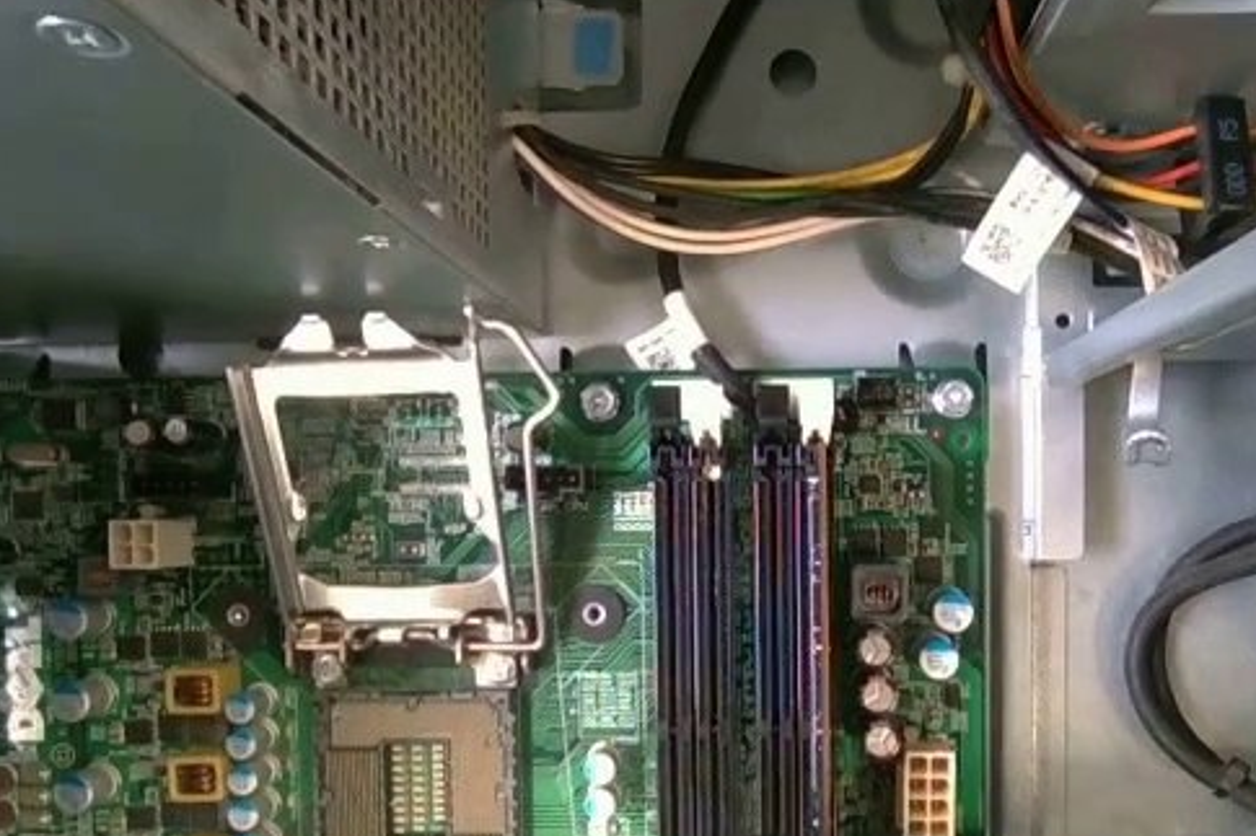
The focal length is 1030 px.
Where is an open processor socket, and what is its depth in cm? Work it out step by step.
Location: (418, 793)
Edges: (319, 792), (514, 792)
Span in pixels = 514 - 319 = 195 px
Real span ≈ 4.1 cm
Distance from the camera = focal length * real span / span in pixels = 1030 * 4.1 / 195 = 21.7 cm
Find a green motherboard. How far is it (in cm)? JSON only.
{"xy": [89, 777], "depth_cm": 20.9}
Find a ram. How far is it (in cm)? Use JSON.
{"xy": [770, 674], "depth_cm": 20.4}
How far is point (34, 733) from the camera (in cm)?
21.4
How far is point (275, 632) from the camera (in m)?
0.213
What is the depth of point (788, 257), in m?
0.218
